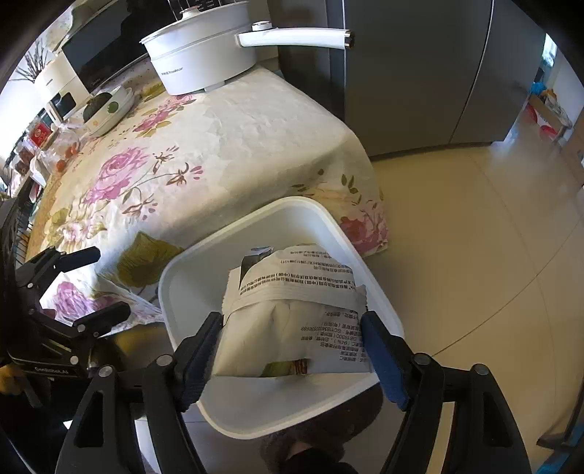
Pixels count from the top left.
Estimate the distance between the camera and the table at column 237, row 139.
~0.244m.
Estimate the distance between the camera and the white bin at column 183, row 288.
~0.266m.
Estimate the distance between the camera and pixel column 223, row 228.
~0.250m.
Estimate the distance between the camera and pixel column 338, row 361.
~0.095m.
Estimate the distance between the camera and pixel column 446, row 171.
~0.548m.
Estimate the distance between the camera and pixel column 310, row 279.
~0.112m.
